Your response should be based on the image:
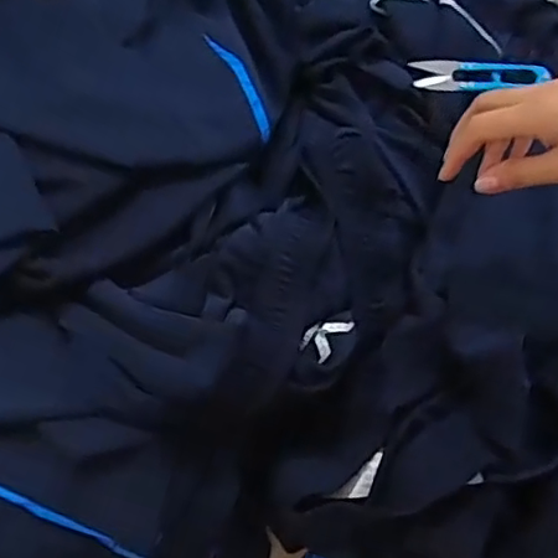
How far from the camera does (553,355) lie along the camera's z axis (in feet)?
1.734

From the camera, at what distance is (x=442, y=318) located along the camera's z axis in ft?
1.653

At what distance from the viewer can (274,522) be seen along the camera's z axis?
1.675ft

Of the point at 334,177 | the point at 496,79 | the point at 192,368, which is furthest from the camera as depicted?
the point at 496,79

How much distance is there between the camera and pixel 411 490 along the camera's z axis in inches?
18.48

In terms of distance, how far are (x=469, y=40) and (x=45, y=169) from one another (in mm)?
384

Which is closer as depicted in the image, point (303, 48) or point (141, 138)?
point (141, 138)

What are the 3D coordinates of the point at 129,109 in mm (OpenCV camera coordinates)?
(-110, -124, 518)

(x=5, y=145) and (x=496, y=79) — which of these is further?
(x=496, y=79)

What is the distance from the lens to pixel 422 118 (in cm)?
59.3

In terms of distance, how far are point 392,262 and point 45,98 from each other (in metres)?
0.283

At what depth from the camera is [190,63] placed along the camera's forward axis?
55.6 cm

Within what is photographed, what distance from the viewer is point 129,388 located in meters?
0.437

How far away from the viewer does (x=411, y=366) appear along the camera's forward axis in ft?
1.647

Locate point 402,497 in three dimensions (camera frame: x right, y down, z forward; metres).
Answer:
(0.085, 0.150, 0.466)

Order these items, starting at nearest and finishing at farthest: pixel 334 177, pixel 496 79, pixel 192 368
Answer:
pixel 192 368, pixel 334 177, pixel 496 79

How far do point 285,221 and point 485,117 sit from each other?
16.0cm

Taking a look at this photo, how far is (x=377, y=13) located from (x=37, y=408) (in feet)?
1.393

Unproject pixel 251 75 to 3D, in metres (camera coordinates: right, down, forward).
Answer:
(-0.022, -0.165, 0.570)

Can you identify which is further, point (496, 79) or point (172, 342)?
point (496, 79)

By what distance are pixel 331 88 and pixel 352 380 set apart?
0.263 metres

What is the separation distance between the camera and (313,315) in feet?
1.636

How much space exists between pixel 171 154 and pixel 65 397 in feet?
0.602
